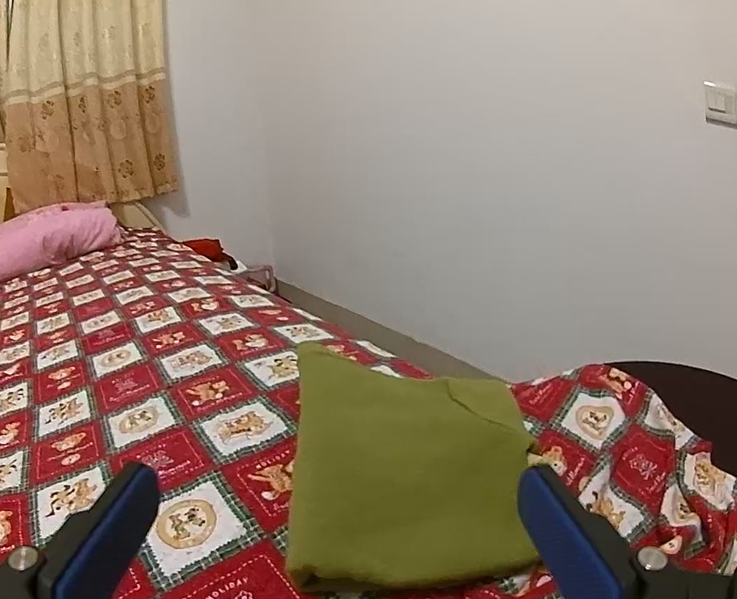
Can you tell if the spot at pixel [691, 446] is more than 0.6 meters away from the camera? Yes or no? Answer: No
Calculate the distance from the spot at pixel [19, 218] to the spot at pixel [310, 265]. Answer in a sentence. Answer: I'd say 1.33 meters.
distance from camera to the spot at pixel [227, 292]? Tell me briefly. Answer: Estimated at 0.82 meters.
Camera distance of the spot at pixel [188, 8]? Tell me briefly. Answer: Estimated at 1.56 meters.
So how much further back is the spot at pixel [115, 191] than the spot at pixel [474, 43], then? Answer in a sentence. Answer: The spot at pixel [115, 191] is farther by 0.39 meters.
